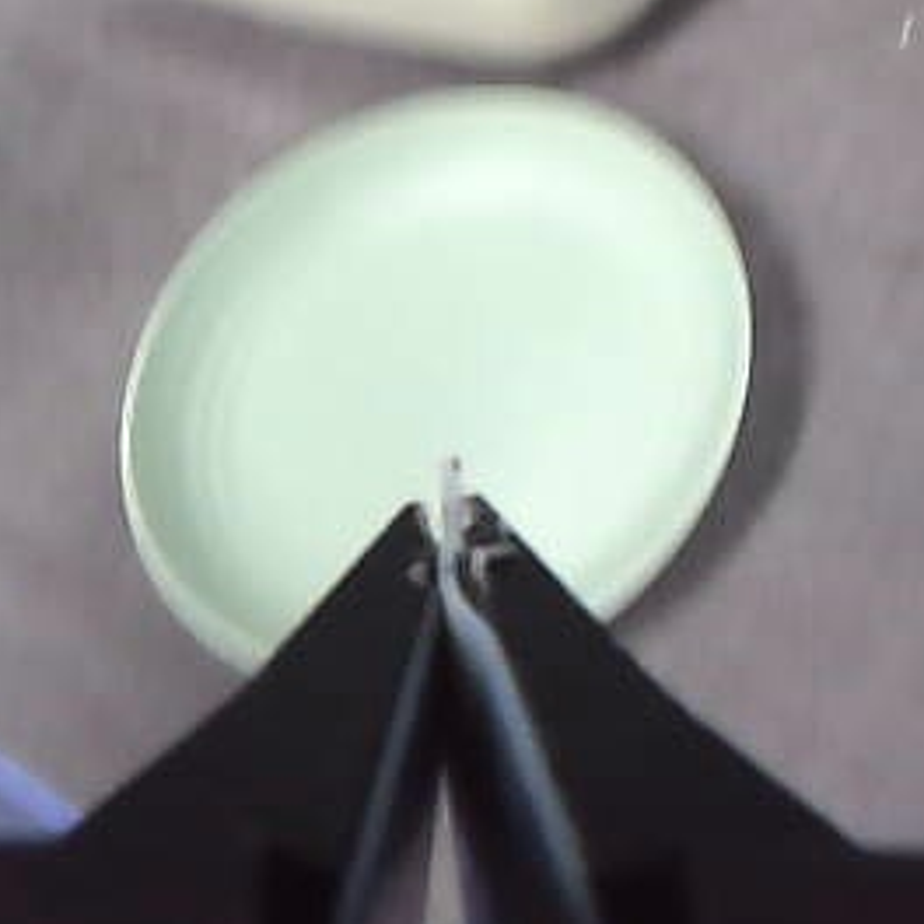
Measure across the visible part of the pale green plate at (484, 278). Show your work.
True span ≈ 19.6 cm
Edges: (123, 411), (747, 321)
Apparent span = √((747 − 123)² + (411 − 321)²) = 630 px
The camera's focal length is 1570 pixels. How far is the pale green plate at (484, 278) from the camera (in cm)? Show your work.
Distance from the camera = focal length × true span ÷ apparent span = 1570 × 19.6 ÷ 630 = 48.8 cm
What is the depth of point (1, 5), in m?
0.666
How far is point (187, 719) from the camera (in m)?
0.464
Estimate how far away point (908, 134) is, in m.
0.480
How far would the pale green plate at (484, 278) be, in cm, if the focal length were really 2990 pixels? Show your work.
Distance from the camera = focal length × true span ÷ apparent span = 2990 × 19.6 ÷ 630 = 93.0 cm
